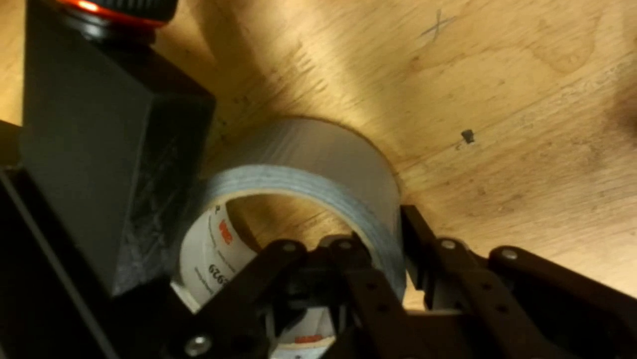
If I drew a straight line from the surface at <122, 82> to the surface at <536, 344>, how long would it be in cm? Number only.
10.9

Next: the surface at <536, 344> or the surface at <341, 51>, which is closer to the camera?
surface at <536, 344>

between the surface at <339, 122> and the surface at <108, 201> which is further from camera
surface at <339, 122>

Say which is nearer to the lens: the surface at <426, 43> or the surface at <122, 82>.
surface at <122, 82>

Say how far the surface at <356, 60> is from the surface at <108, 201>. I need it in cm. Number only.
10.6

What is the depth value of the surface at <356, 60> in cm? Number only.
15.3

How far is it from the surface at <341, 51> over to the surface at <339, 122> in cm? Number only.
3.1

